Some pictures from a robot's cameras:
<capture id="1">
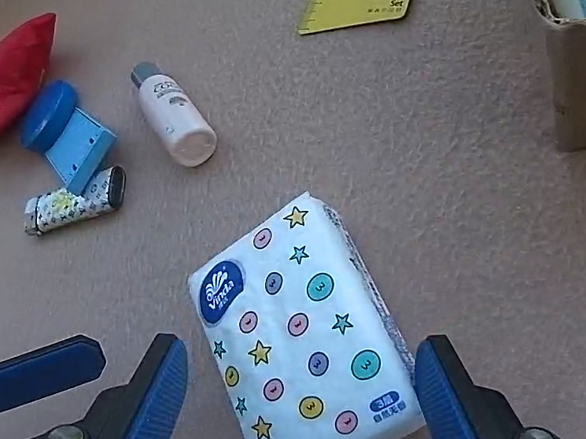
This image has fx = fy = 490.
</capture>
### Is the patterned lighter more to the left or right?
left

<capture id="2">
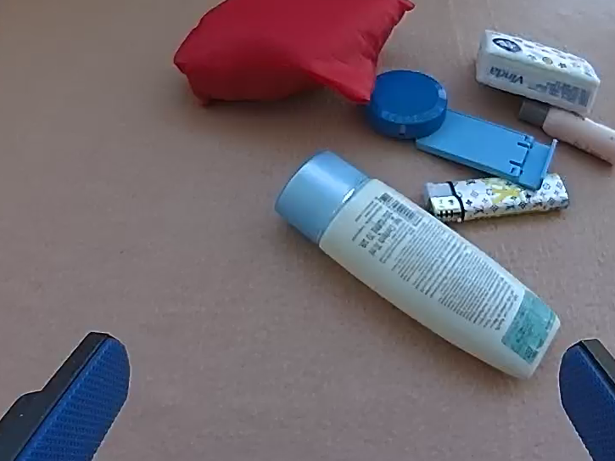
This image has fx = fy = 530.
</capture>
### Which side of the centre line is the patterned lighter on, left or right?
right

